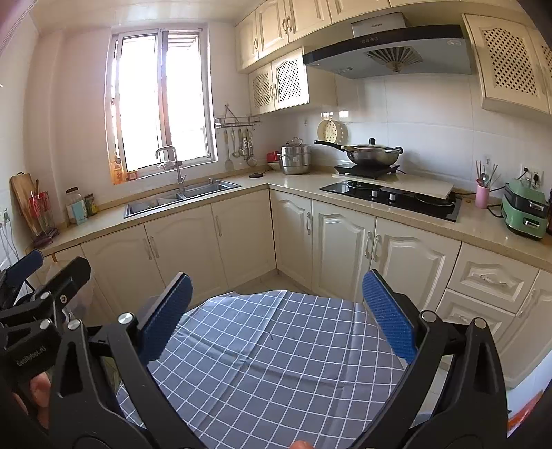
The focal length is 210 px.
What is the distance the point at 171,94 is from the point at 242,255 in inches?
59.43

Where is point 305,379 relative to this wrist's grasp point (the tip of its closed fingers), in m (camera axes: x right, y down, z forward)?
(0.051, 0.269, 0.175)

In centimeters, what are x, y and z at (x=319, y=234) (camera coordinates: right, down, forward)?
(24.4, 12.2, 122.7)

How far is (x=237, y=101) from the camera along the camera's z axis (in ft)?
5.810

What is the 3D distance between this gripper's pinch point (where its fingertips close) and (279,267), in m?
1.635

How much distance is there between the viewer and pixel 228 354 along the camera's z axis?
369 mm

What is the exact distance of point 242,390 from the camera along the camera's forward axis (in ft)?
0.937

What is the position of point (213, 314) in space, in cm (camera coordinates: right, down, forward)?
(-16.4, 25.8, 48.5)

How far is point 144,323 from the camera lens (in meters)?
0.063

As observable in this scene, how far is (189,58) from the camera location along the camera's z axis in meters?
1.483

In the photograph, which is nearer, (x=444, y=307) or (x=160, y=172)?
(x=444, y=307)

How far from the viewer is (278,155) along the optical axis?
1719mm

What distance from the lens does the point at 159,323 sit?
0.070 m

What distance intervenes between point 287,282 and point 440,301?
1181mm

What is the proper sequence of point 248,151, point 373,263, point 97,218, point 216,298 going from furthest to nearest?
point 248,151, point 97,218, point 373,263, point 216,298

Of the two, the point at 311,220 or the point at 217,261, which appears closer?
the point at 311,220

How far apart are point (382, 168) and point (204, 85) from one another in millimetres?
1670

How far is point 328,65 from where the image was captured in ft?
3.347

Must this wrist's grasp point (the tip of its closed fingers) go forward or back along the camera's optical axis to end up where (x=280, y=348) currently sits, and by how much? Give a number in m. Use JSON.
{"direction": "forward", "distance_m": 0.252}

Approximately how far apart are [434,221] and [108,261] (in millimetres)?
1631

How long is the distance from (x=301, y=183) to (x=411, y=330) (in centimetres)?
137.5

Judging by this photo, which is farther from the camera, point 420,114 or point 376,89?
point 376,89

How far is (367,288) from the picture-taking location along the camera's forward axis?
108 mm

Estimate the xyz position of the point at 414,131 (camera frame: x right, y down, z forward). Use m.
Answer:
(0.866, -0.519, 1.073)

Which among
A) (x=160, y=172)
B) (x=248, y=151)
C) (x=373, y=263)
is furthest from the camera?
(x=248, y=151)

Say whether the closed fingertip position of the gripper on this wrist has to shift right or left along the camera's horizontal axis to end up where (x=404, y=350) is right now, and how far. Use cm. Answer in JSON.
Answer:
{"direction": "right", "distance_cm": 5.0}

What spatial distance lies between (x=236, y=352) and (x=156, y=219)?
957 mm
